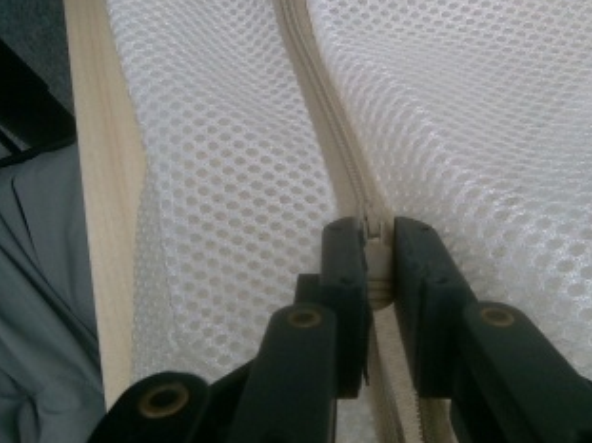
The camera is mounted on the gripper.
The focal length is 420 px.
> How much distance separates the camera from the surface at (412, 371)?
0.075 meters from the camera.
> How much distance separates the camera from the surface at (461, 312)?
0.066 meters from the camera.
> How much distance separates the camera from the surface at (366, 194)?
0.098 meters from the camera.
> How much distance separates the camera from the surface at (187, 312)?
0.094 meters from the camera.
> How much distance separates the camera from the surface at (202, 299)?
0.094 meters from the camera.
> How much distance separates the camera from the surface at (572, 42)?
0.129 meters from the camera.
